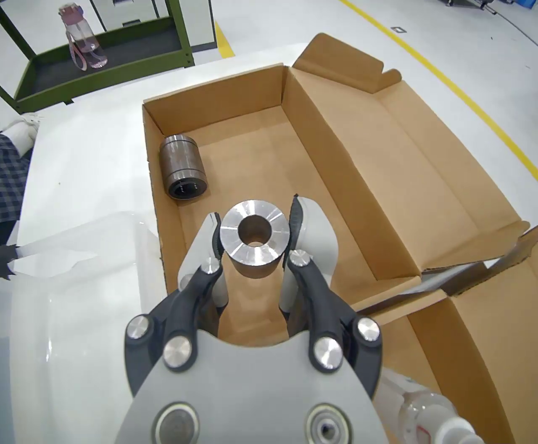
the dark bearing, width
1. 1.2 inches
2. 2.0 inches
2. 2.0 inches
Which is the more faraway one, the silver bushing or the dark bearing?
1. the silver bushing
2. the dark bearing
2. the dark bearing
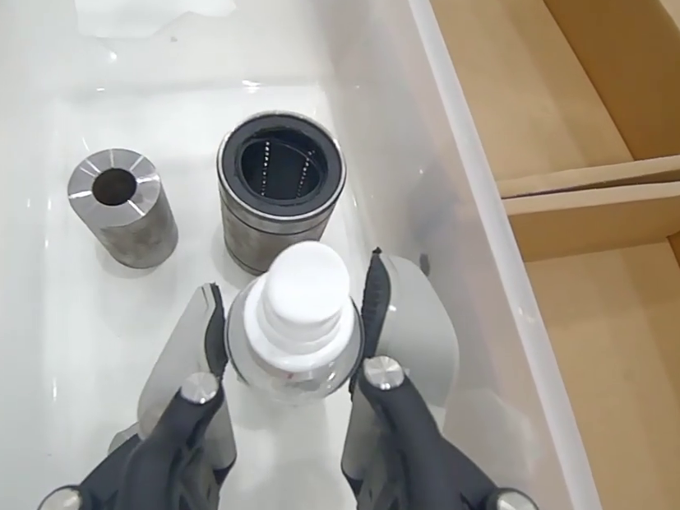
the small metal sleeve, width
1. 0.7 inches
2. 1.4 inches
2. 1.4 inches
